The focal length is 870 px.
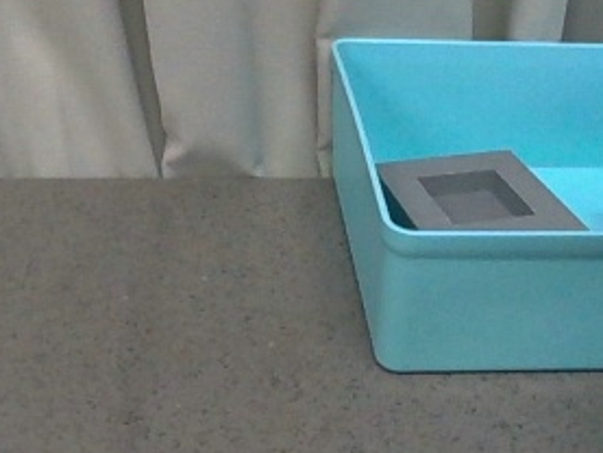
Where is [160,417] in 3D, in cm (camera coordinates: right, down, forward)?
(-7.4, 9.9, 45.0)

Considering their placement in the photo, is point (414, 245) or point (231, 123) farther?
point (231, 123)

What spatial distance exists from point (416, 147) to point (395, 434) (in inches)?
10.81

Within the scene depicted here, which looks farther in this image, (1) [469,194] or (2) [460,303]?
(1) [469,194]

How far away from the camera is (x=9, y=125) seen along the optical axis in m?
0.617

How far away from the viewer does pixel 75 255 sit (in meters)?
0.563

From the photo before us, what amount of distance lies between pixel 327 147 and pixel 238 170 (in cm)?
7.0

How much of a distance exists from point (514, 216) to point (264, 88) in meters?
0.221

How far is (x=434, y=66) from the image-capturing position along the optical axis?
62.9 cm

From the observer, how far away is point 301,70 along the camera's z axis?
24.78 inches

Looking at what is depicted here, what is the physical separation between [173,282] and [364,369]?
13.7 cm

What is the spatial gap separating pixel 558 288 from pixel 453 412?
3.35 inches

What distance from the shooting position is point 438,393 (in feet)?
1.566

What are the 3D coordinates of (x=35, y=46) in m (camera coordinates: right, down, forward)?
(-0.183, -0.124, 0.589)

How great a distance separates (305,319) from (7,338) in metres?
0.175

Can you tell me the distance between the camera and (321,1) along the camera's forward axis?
1.978ft

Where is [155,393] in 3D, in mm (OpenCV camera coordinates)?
(-79, 89, 463)

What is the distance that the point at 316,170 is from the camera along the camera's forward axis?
2.226ft

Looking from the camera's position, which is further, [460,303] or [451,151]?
[451,151]

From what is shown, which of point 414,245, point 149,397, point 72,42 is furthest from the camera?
point 72,42

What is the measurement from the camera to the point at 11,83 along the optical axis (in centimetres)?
60.0

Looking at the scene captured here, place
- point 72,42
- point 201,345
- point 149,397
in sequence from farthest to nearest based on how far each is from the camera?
1. point 72,42
2. point 201,345
3. point 149,397

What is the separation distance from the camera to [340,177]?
598 millimetres
